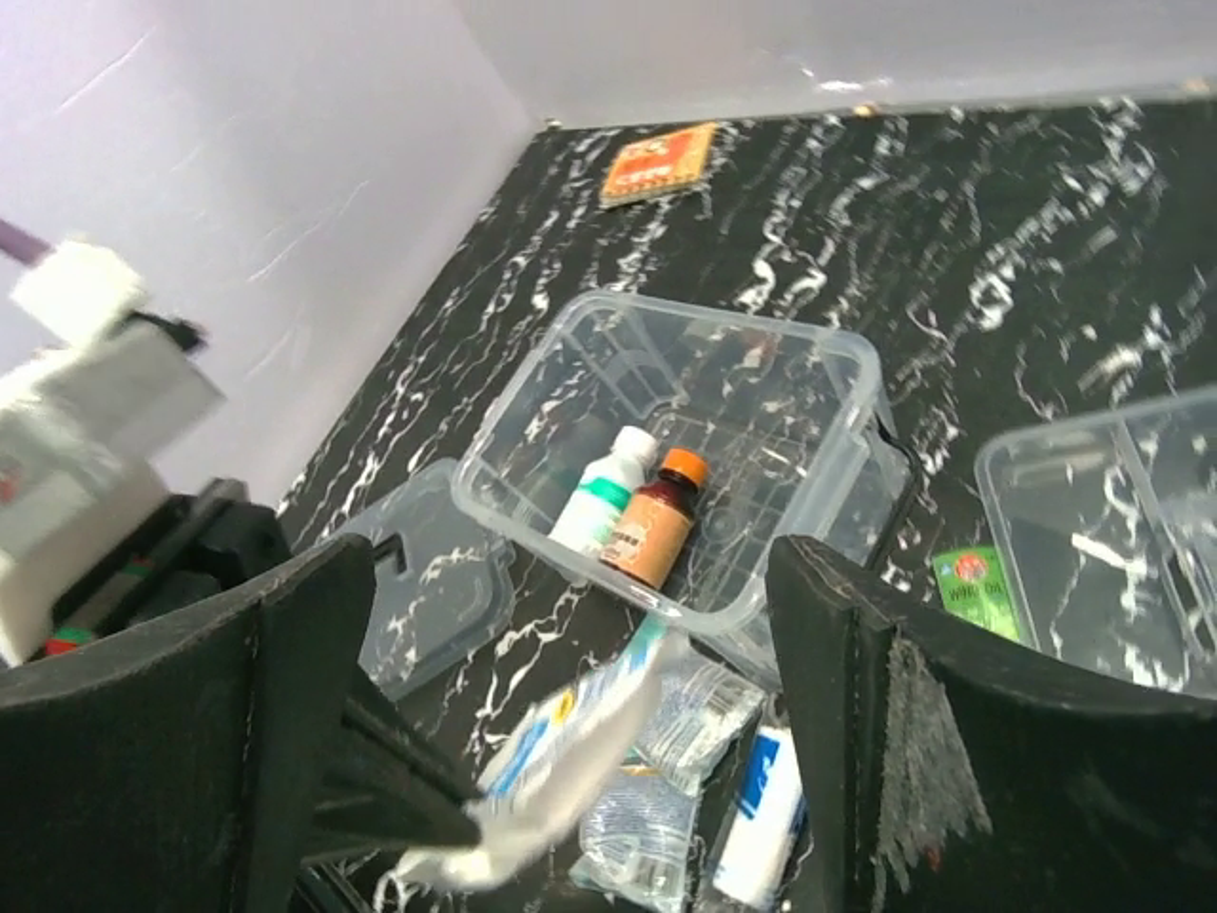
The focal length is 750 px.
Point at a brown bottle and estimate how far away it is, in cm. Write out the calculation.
Pixel: (653, 527)
Opposite edges: (633, 500), (689, 528)
Apparent span = √((689 - 633)² + (528 - 500)²) = 63 px
Physical span ≈ 3.9 cm
Depth = focal length × physical span / apparent span = 750 × 3.9 / 63 = 46.4 cm
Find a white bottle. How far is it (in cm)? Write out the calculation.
Pixel: (584, 524)
Opposite edges: (581, 475), (625, 501)
Apparent span = √((625 - 581)² + (501 - 475)²) = 51 px
Physical span ≈ 3.5 cm
Depth = focal length × physical span / apparent span = 750 × 3.5 / 51 = 51.5 cm
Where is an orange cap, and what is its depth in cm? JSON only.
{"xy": [681, 461], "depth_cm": 48.5}
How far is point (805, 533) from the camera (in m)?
0.327
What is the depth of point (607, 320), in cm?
48.7
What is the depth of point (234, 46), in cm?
65.3
